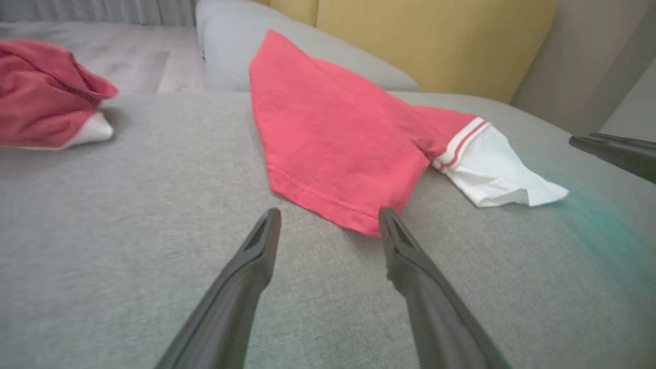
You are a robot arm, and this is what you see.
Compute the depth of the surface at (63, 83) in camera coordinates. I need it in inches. ~7.7 inches
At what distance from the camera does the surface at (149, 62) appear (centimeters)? ~163.0 centimeters
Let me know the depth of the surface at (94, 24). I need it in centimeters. ~238.3 centimeters
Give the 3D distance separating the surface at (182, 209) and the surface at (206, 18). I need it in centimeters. ~169.6 centimeters
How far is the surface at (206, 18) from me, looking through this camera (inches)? ~54.4 inches
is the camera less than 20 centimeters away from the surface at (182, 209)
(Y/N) Y
